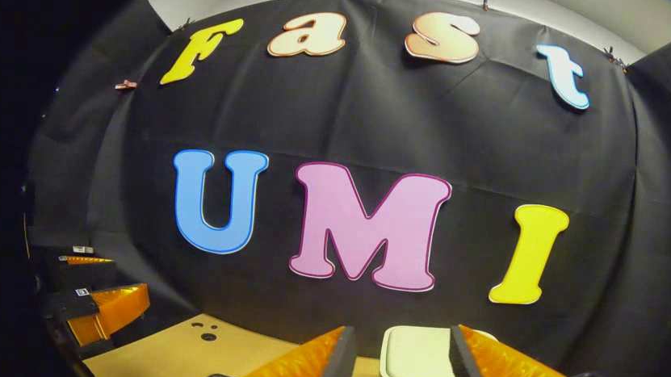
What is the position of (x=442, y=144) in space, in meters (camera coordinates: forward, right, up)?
(0.533, 0.229, 0.117)

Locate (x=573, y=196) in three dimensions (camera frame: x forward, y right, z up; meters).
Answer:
(0.438, 0.571, 0.001)

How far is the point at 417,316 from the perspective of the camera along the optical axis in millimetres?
554

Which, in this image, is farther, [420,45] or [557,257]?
[420,45]

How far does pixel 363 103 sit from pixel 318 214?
12.04 inches

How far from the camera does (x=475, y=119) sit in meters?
0.52

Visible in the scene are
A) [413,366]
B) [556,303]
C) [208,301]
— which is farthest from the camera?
[208,301]

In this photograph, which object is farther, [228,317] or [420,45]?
[228,317]

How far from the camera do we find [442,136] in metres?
0.53

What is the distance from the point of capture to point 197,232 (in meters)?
0.66

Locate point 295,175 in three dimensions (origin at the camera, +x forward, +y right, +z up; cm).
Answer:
(60.3, -9.3, 3.5)

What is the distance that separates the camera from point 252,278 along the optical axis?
2.164ft

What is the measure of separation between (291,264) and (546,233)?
24.79 inches

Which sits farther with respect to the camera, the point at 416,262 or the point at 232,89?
the point at 232,89

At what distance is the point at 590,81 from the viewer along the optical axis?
0.43m

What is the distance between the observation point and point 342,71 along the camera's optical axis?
1.943 ft

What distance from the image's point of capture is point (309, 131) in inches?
23.65

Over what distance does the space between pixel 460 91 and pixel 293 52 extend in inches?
17.78

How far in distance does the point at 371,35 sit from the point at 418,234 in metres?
0.60

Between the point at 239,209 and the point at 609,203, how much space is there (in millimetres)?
988

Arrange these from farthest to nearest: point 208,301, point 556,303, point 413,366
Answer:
point 208,301 > point 556,303 > point 413,366

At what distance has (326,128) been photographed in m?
0.59

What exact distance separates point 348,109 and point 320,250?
1.235 ft
